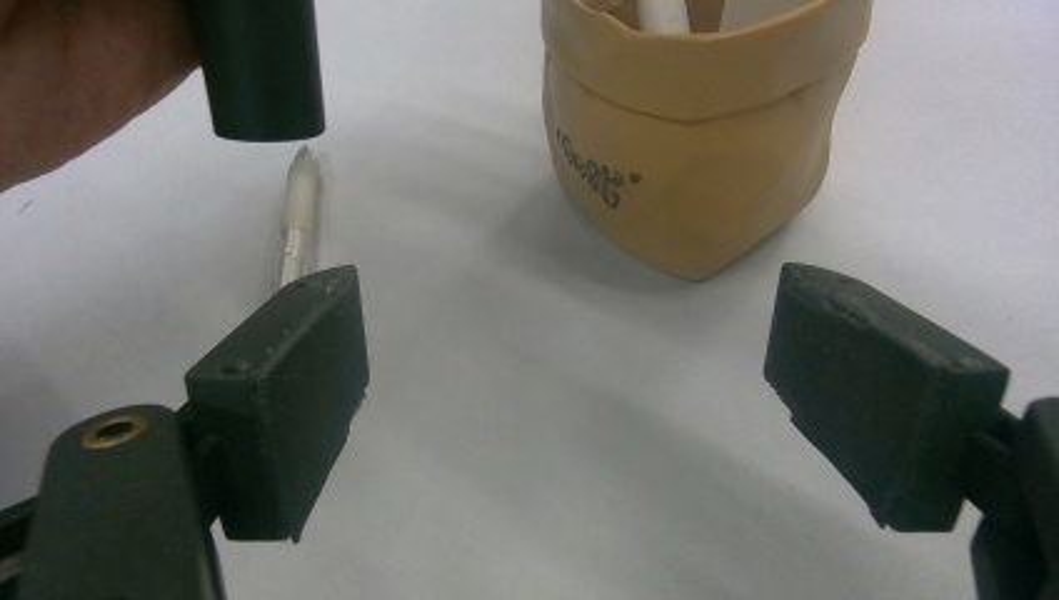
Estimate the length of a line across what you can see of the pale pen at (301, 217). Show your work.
Actual size ≈ 1.4 cm
Edges: (281, 216), (320, 219)
Size in the image = √((320 − 281)² + (219 − 216)²) = 39 px
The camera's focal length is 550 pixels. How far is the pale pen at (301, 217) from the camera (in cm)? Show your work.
Depth = focal length × actual size / size in the image = 550 × 1.4 / 39 = 19.7 cm
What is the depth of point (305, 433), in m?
0.08
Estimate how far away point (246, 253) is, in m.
0.21
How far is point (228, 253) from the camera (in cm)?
21.0
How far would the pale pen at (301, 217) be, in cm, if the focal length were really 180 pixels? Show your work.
Depth = focal length × actual size / size in the image = 180 × 1.4 / 39 = 6.5 cm
